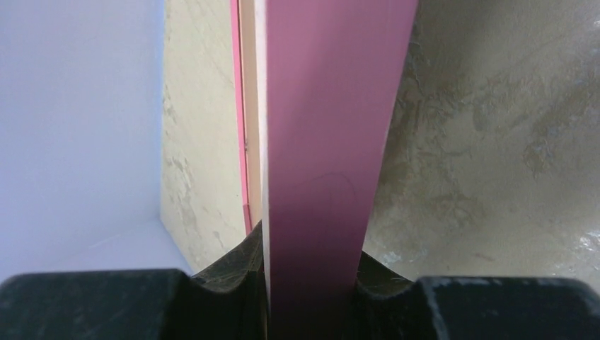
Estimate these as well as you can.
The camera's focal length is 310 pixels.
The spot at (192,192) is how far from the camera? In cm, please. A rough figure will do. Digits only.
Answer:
67
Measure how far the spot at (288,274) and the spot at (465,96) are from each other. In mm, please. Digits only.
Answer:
191
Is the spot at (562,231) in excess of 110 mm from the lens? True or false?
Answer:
true
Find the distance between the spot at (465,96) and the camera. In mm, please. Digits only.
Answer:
208
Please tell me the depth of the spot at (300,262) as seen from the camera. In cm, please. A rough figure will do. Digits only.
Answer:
7
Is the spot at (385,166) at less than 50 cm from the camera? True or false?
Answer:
true
